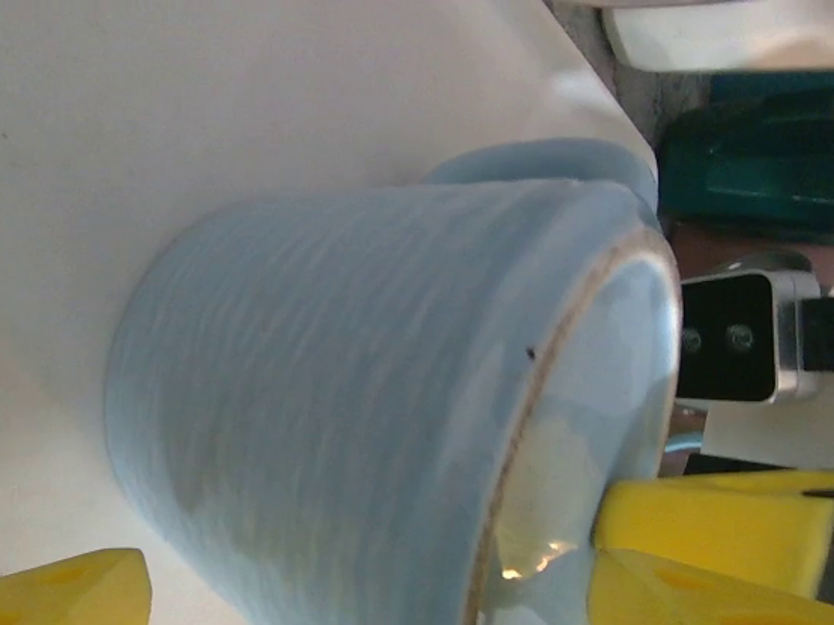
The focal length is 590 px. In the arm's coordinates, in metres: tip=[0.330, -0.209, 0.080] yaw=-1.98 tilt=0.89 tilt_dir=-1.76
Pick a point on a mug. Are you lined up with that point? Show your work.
Mug: pixel (338, 436)
Spot straight below the gripper: (154, 468)
Error right in the picture ~ -0.008 m, ignoring height (the point only appears right of the landing spot because of the viewpoint)
Error up in the picture ~ 0.028 m
Picture right, in the arm's axes = (cos(yaw), sin(yaw)) = (cos(-1.98), sin(-1.98)) = (-0.398, -0.917)
Picture up, in the arm's axes = (-sin(yaw), cos(yaw)) = (0.917, -0.398)
Move = error right * picture right + error up * picture up = -0.008 * (-0.398, -0.917) + 0.028 * (0.917, -0.398) = (0.029, -0.004) m
New position = tip + move = (0.330, -0.209) + (0.029, -0.004) = (0.359, -0.213) m
Distance to move = sqrt(0.029**2 + (-0.004)**2) = 0.029 m
Lined up (within 0.02 m)? 0.029 >= 0.02, so no
